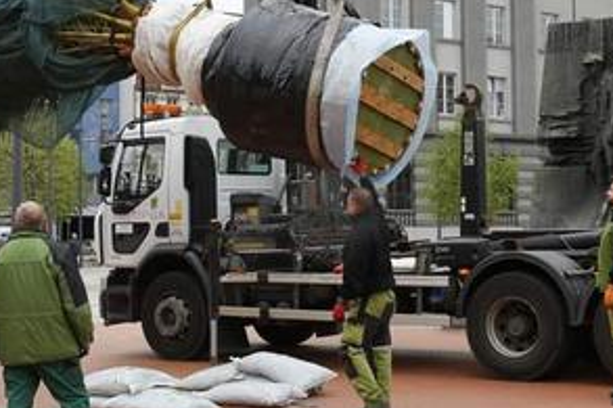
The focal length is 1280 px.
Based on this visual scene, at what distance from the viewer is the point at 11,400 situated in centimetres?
795

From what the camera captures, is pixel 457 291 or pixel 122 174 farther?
pixel 122 174

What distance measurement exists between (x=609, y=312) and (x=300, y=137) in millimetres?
3175

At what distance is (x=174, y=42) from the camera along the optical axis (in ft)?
34.6

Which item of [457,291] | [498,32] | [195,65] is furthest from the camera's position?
[498,32]

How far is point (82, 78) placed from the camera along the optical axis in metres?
11.2

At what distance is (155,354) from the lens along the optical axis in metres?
15.4

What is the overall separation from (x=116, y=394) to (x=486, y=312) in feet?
12.2

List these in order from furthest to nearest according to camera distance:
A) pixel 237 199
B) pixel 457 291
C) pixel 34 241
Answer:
1. pixel 237 199
2. pixel 457 291
3. pixel 34 241

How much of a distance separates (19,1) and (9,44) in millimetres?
383

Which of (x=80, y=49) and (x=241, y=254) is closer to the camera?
(x=80, y=49)

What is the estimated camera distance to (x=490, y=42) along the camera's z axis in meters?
50.3

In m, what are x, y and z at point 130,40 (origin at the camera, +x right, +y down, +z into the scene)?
(-1.51, -1.40, 10.98)

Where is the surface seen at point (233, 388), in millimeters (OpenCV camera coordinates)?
(-618, 1561, 11034)

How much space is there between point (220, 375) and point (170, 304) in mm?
3320

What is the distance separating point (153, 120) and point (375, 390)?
6235 mm

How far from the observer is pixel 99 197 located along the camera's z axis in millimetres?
15585

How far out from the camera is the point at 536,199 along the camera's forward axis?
1681 centimetres

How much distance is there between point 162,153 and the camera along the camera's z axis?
589 inches

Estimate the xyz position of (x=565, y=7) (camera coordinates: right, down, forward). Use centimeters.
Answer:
(1084, -821, 5260)

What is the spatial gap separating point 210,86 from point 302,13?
0.93 meters

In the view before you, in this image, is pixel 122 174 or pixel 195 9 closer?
pixel 195 9

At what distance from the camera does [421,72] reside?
10141mm
